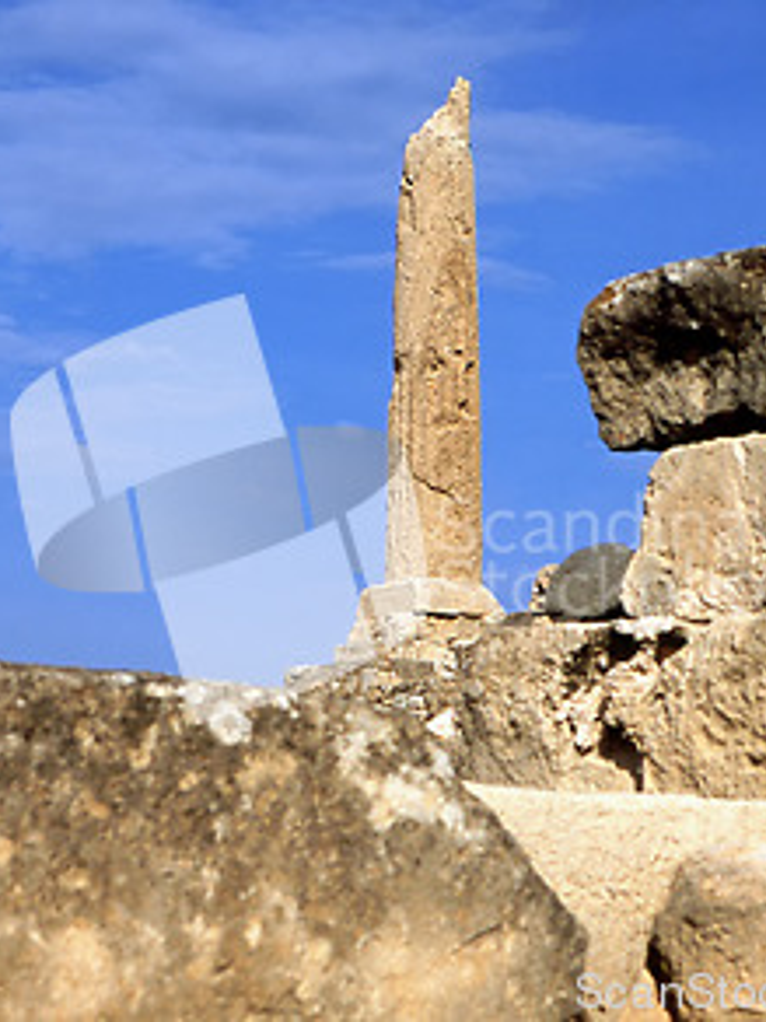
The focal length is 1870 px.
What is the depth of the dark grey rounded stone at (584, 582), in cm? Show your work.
Edge pixels: (538, 584), (622, 584)
Real size ≈ 22.6 cm
Apparent size = 622 − 538 = 84 px
Depth = focal length × real size ÷ apparent size = 1870 × 22.6 ÷ 84 = 503.1 cm
